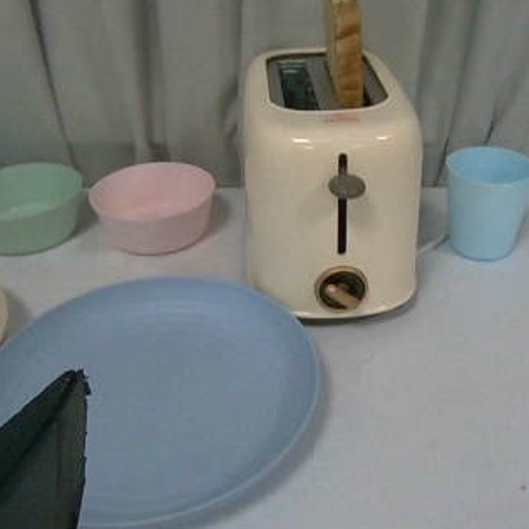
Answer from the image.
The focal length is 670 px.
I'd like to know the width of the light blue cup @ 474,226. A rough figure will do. 64mm or so.
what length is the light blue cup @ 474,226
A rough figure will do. Around 104mm, longest side.
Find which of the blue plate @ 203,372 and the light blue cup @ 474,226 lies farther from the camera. My answer is the light blue cup.
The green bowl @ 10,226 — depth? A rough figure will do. Roughly 595mm from the viewpoint.
